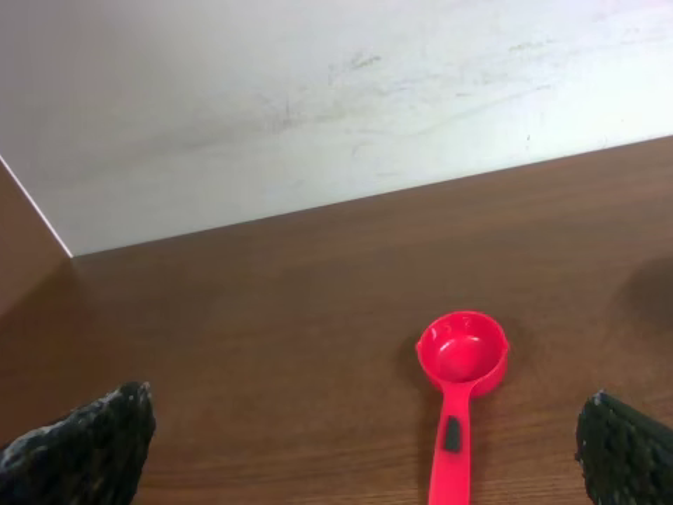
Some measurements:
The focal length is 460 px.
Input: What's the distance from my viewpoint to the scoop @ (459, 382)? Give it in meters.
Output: 0.299m
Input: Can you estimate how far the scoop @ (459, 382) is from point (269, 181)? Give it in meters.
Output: 0.434m
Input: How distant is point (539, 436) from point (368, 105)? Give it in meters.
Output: 0.445m
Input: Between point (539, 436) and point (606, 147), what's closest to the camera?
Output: point (539, 436)
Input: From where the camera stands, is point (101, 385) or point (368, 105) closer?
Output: point (101, 385)
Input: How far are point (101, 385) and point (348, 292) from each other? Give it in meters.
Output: 0.236m
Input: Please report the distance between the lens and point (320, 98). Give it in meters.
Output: 0.582m
